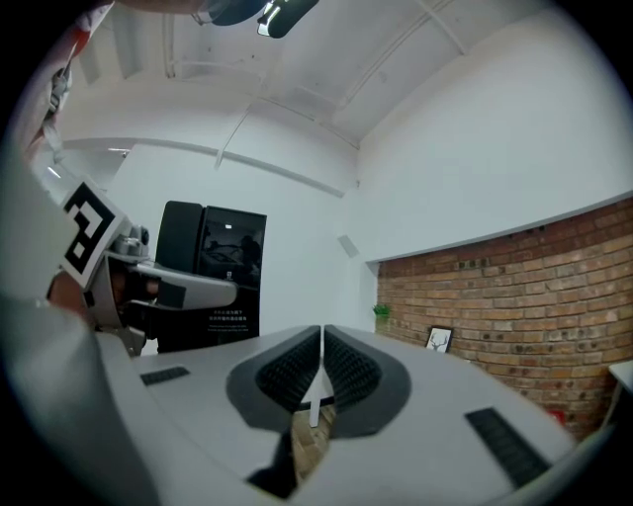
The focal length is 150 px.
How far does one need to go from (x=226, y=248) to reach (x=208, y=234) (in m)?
0.024

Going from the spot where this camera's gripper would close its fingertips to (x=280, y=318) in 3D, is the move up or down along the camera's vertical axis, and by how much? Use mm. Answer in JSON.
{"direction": "down", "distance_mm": 435}

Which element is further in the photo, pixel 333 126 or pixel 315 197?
pixel 333 126

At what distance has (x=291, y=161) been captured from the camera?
1.302 metres

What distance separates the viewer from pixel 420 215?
892mm

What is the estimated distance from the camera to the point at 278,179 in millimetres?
1260

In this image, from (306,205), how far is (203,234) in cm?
126.5

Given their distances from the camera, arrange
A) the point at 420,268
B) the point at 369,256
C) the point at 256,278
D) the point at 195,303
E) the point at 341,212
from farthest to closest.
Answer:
the point at 341,212 > the point at 369,256 > the point at 420,268 > the point at 256,278 > the point at 195,303

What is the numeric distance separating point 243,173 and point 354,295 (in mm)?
1425

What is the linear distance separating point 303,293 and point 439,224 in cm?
104.7

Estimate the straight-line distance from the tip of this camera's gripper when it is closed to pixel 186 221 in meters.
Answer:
0.158

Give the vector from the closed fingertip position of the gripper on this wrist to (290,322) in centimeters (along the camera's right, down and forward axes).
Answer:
(-21.7, 47.3, 90.0)

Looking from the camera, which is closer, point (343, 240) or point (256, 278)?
point (256, 278)

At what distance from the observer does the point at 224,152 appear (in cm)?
102.2

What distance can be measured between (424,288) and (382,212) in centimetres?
71.0

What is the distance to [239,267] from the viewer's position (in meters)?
0.148

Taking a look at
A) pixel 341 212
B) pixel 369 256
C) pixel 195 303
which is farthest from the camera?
pixel 341 212

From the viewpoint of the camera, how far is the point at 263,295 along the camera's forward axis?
0.984 meters

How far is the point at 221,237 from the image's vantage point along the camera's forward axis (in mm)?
141

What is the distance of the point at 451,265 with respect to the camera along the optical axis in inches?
30.26

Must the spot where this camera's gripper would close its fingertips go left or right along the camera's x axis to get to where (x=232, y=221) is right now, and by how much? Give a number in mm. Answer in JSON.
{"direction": "left", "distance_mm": 90}

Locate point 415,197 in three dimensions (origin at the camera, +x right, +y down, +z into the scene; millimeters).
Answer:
(693, -390, 947)

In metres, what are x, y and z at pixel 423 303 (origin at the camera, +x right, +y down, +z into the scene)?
(0.713, 0.372, 0.881)

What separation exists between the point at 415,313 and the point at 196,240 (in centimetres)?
122.0

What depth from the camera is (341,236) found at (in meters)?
1.371

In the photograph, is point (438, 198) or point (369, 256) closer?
point (438, 198)

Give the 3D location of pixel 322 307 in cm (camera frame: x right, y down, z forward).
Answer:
(1.5, 46.0, 114.4)
